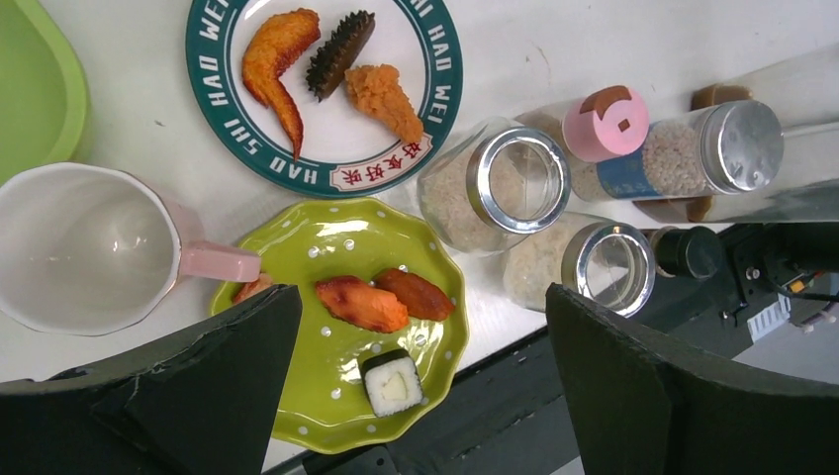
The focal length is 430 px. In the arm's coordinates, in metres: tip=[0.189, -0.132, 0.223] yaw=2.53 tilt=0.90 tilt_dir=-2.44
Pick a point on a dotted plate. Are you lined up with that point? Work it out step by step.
Dotted plate: at (327, 239)
Where the gripper would land if lowered vertically: (349, 262)
Offset right in the picture ≈ -0.016 m
Offset up in the picture ≈ 0.018 m
Picture right, in the arm's axes = (cos(yaw), sin(yaw)) = (cos(2.53), sin(2.53)) = (-0.819, 0.574)
Picture up, in the arm's axes = (-sin(yaw), cos(yaw)) = (-0.574, -0.819)
Move = offset right × picture right + offset up × picture up = -0.016 × (-0.819, 0.574) + 0.018 × (-0.574, -0.819) = (0.003, -0.024) m
Goal = tip + move = (0.189, -0.132) + (0.003, -0.024) = (0.192, -0.156) m
Distance to move = √(0.003² + (-0.024)²) = 0.024 m
Lined up (within 0.02 m)? 0.024 ≥ 0.02, so no
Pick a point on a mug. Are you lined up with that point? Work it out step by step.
Mug: at (103, 242)
Where the gripper would land if lowered vertically: (349, 262)
Offset right in the picture ≈ -0.164 m
Offset up in the picture ≈ 0.017 m
Picture right, in the arm's axes = (cos(yaw), sin(yaw)) = (cos(2.53), sin(2.53)) = (-0.819, 0.574)
Picture up, in the arm's axes = (-sin(yaw), cos(yaw)) = (-0.574, -0.819)
Move = offset right × picture right + offset up × picture up = -0.164 × (-0.819, 0.574) + 0.017 × (-0.574, -0.819) = (0.125, -0.108) m
Goal = tip + move = (0.189, -0.132) + (0.125, -0.108) = (0.314, -0.240) m
Distance to move = √(0.125² + (-0.108)²) = 0.165 m
Lined up (within 0.02 m)? 0.165 ≥ 0.02, so no
